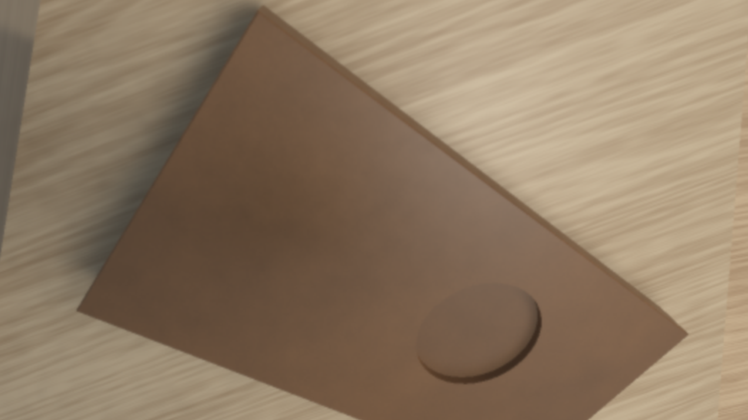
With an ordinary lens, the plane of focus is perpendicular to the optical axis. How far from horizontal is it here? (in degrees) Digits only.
28
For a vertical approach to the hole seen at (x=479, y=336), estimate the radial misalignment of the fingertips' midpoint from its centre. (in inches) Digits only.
1.6
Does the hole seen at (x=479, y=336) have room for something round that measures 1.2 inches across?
Yep
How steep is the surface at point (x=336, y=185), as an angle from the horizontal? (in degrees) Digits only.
0
